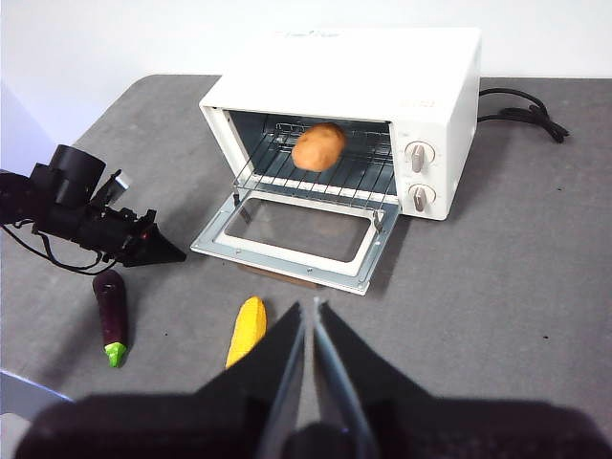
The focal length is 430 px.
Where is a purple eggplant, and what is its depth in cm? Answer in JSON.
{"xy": [112, 311], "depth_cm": 64.5}
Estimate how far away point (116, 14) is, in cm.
103.7
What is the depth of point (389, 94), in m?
0.55
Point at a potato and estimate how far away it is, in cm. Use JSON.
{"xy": [318, 145], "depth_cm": 61.1}
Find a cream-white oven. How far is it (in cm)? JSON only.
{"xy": [383, 57], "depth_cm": 60.1}
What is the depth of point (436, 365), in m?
0.53
